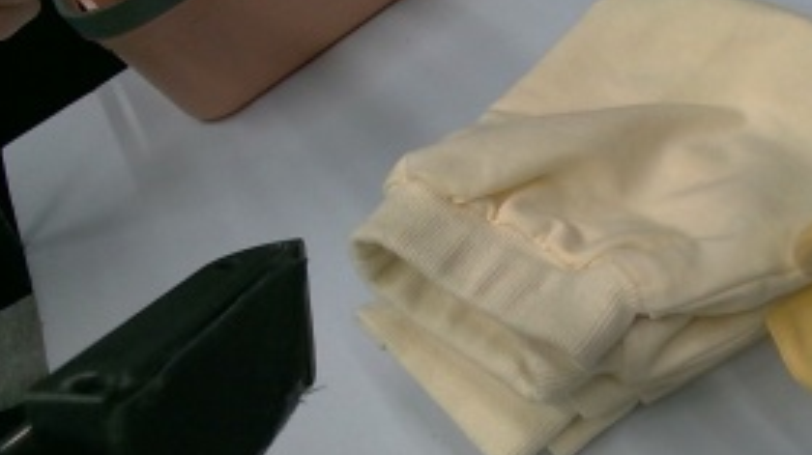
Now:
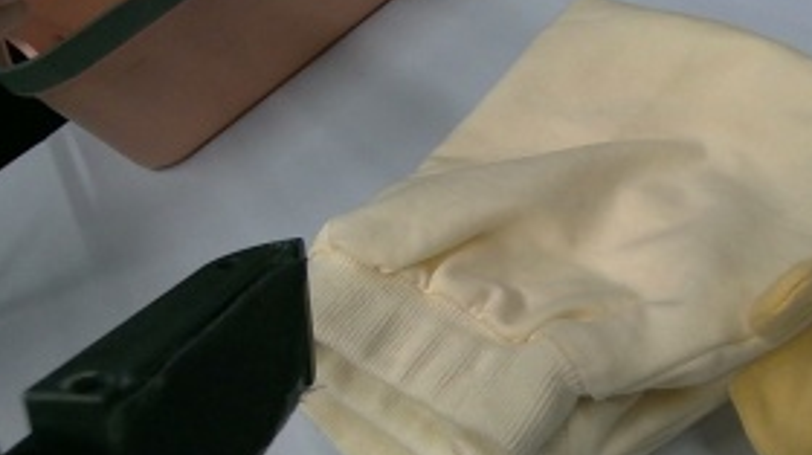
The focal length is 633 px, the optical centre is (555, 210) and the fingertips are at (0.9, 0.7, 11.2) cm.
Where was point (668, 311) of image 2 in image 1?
[718, 244]
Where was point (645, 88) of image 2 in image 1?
[690, 58]
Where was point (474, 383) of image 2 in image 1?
[541, 300]
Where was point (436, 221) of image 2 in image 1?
[505, 160]
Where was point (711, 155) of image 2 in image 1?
[752, 120]
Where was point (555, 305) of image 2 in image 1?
[613, 238]
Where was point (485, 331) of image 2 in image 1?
[549, 258]
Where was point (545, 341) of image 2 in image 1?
[607, 265]
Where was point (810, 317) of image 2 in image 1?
out of view
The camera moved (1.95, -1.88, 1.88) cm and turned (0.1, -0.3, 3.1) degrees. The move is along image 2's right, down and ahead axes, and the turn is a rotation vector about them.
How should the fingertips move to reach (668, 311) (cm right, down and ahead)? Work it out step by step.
In image 1: (718, 244)
Lens distortion: small
Corrected for the turn = (718, 244) rotated by (-0.1, 0.3, -3.1) degrees = (723, 236)
Disparity in y = 236 - 311 = -75 px
Pixels from centre = 236 - 210 = 26 px
Depth = (focal length * move down - pixels from centre * move ahead) / disparity = (633 * (-1.88) - 26 * 1.88) / (-75) = (-1190.04 - 48.88) / (-75) = -1238.92 / (-75) = 16.5 cm
Right of the camera = (x - centre x) * depth / focal length = (668 - 555) * 16.5 / 633 = 2.9 cm
Down from the camera = (y - centre y) * depth / focal length = (311 - 210) * 16.5 / 633 = 2.6 cm
From the fingertips = (right, down, depth) - fingertips = (2.9, 2.6, 16.5) - (0.9, 0.7, 11.2) = (2.0, 1.9, 5.3) cm
Would closing now pinch that exact spot? no
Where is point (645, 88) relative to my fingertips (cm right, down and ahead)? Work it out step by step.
In image 1: (690, 58)
Lens distortion: small
Corrected for the turn = (690, 58) rotated by (-0.1, 0.3, -3.1) degrees = (685, 52)
Disparity in x = 685 - 645 = 40 px
Pixels from centre = 685 - 555 = 130 px
Depth = (focal length * move right - pixels from centre * move ahead) / disparity = (633 * 1.95 - 130 * 1.88) / 40 = (1234.35 - 244.4) / 40 = 989.95 / 40 = 24.7 cm
Right of the camera = (x - centre x) * depth / focal length = (645 - 555) * 24.7 / 633 = 3.5 cm
Down from the camera = (y - centre y) * depth / focal length = (88 - 210) * 24.7 / 633 = -4.8 cm
From the fingertips = (right, down, depth) - fingertips = (3.5, -4.8, 24.7) - (0.9, 0.7, 11.2) = (2.6, -5.5, 13.5) cm
Would closing now pinch that exact spot? no
